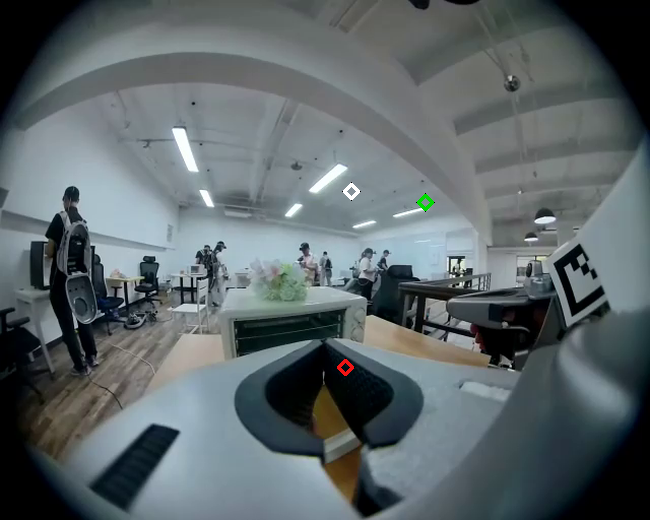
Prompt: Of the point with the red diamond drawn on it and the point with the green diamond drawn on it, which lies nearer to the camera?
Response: the point with the red diamond drawn on it

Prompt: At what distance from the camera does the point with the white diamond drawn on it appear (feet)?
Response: ~14.6 ft

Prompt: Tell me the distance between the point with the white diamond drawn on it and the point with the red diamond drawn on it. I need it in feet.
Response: ~16.4 ft

